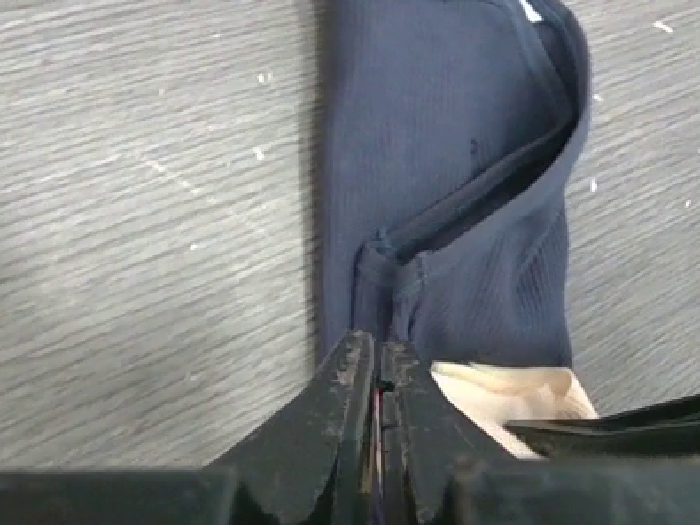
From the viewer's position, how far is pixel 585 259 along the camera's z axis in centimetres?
27.4

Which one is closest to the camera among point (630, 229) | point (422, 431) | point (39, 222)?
point (422, 431)

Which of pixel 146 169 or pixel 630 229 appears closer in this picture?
pixel 146 169

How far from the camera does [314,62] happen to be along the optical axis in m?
0.232

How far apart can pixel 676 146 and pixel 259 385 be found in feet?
0.626

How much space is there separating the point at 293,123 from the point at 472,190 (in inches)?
2.39

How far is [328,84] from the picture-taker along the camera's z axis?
0.757 ft

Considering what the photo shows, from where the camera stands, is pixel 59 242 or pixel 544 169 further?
pixel 544 169

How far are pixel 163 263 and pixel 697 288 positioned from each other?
0.208 metres

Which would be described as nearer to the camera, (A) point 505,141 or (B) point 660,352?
(A) point 505,141

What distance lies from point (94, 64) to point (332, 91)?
0.067 m

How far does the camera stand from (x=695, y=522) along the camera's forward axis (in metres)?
0.032

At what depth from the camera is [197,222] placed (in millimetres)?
214

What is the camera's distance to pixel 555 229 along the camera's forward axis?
256 mm

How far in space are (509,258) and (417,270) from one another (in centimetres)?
3.8

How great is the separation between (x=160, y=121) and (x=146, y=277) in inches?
1.68

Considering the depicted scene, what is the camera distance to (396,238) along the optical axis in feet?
0.763

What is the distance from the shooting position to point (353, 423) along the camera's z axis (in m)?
0.097

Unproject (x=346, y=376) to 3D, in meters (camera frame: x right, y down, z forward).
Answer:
(0.000, 0.017, 0.115)

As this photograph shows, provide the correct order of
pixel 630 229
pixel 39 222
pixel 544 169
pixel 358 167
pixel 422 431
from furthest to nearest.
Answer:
pixel 630 229, pixel 544 169, pixel 358 167, pixel 39 222, pixel 422 431

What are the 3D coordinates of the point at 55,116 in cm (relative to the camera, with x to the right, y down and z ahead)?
(-7.5, -3.8, 20.0)

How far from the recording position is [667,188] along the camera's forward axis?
0.961 feet

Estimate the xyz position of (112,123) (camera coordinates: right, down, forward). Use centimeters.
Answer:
(-6.3, -3.7, 20.6)
